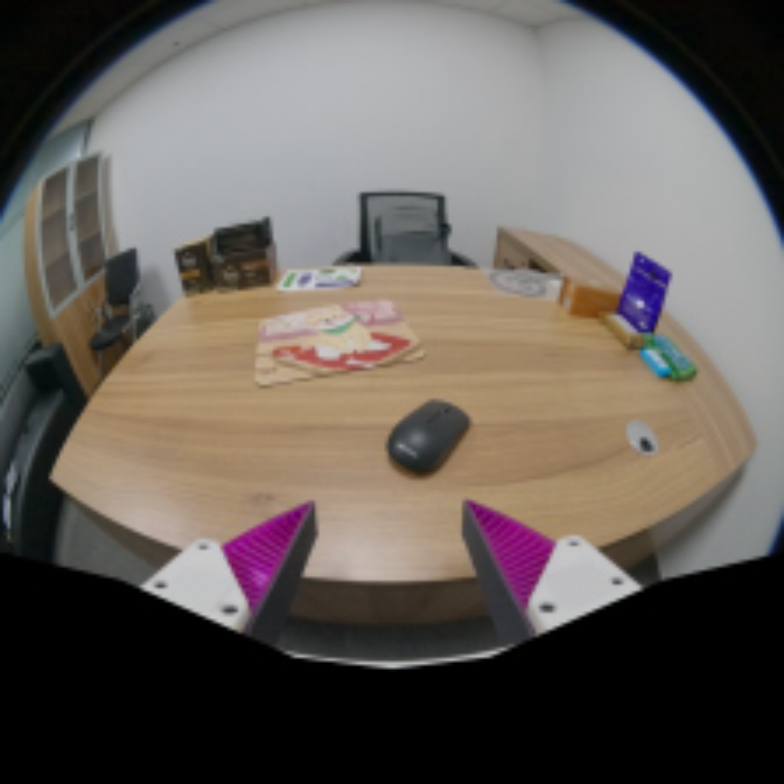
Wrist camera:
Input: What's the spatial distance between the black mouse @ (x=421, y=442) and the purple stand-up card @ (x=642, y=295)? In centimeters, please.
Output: 68.3
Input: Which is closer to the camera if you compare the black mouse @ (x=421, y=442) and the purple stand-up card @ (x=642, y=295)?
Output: black mouse
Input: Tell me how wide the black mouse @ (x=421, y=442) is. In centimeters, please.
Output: 5.5
